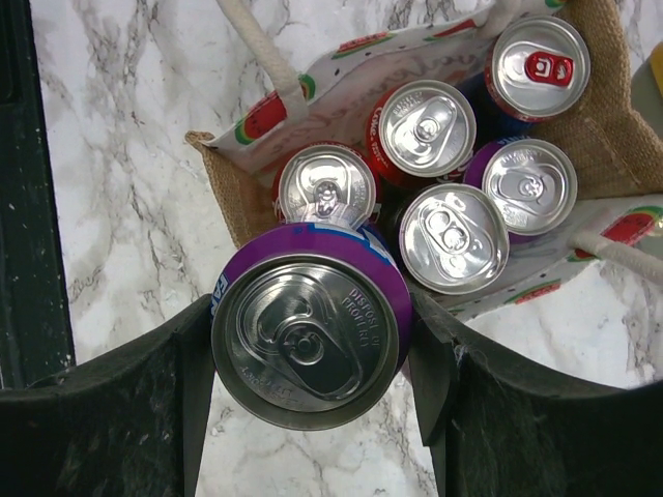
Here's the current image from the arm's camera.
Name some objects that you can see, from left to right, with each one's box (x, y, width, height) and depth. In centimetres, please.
black plastic tray: [0, 0, 75, 388]; 34.4 cm
silver soda can: [272, 142, 106, 87]; 22.4 cm
red soda can: [367, 80, 110, 109]; 22.4 cm
silver soda can: [399, 183, 111, 112]; 19.6 cm
silver soda can: [484, 16, 106, 106]; 20.6 cm

